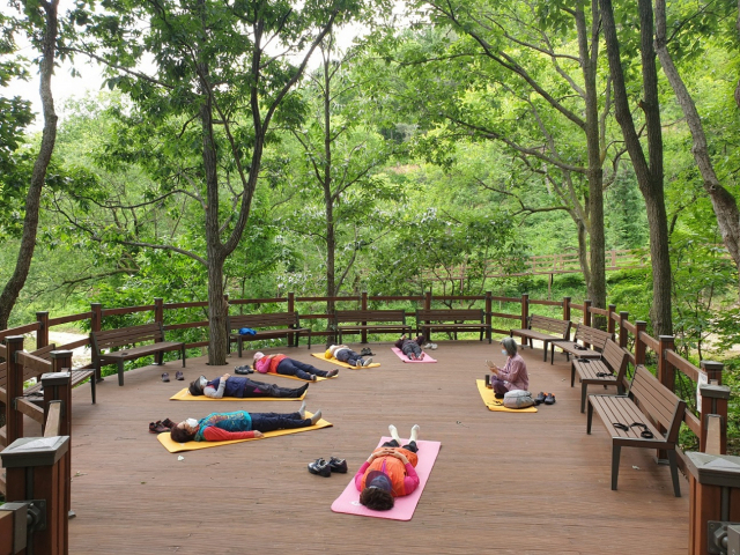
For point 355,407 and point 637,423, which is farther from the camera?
point 355,407

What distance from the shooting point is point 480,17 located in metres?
11.4

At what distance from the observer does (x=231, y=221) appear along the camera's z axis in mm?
11766

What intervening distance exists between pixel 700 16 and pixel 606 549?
316 inches

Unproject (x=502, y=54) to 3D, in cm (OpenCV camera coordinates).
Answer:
(259, -435, 1033)

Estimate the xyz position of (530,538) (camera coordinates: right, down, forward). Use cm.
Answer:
(99, 160, 325)

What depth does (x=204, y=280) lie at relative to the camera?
1241 cm

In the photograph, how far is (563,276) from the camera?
87.8 ft

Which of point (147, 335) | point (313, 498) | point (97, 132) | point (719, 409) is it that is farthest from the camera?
point (97, 132)

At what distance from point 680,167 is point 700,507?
18295 millimetres

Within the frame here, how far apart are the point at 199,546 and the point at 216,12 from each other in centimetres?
689

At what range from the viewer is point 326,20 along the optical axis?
8391 mm

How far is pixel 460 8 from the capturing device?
1003cm

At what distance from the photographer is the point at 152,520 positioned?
3.46 m

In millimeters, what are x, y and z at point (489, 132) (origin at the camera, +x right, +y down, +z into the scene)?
(2618, -3174, 11555)

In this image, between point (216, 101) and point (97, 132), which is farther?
point (97, 132)

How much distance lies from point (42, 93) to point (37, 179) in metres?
1.27

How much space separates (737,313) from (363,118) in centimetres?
895

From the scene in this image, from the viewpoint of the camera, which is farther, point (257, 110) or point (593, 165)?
point (593, 165)

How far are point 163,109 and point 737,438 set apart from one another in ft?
31.6

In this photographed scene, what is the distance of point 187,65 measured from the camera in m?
7.65

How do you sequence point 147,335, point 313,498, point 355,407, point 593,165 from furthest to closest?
point 593,165 > point 147,335 > point 355,407 > point 313,498

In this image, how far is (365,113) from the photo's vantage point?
41.6ft
